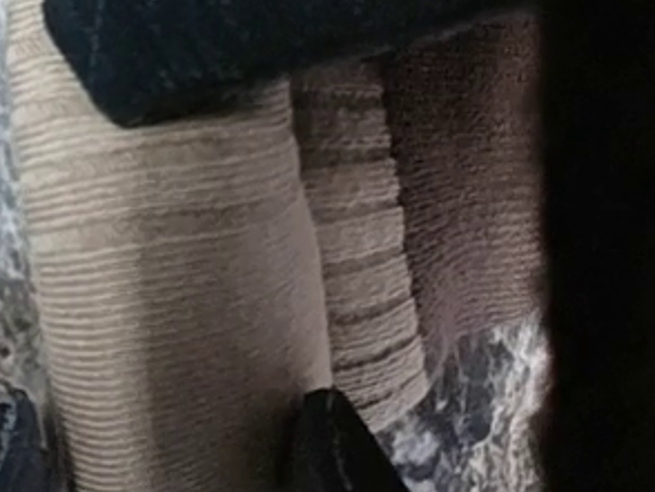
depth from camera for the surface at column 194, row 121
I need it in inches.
3.2 inches.
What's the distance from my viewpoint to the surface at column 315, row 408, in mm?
87 millimetres.
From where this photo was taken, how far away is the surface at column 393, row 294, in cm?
11.7 centimetres.
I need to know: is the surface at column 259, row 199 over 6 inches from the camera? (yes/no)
No.
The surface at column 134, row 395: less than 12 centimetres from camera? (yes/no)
Yes.
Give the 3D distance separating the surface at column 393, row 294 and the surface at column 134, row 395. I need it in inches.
1.8 inches.
